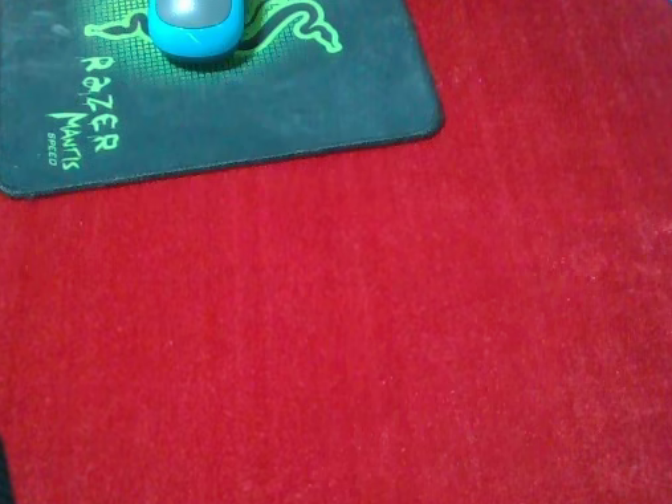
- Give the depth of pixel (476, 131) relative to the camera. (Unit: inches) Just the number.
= 17.9
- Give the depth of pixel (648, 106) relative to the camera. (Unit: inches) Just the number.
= 18.4
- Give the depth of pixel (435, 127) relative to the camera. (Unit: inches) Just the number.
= 17.8
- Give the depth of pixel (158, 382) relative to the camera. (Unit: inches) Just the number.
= 14.5
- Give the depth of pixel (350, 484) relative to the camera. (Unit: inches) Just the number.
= 13.7
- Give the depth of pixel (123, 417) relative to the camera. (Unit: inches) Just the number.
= 14.1
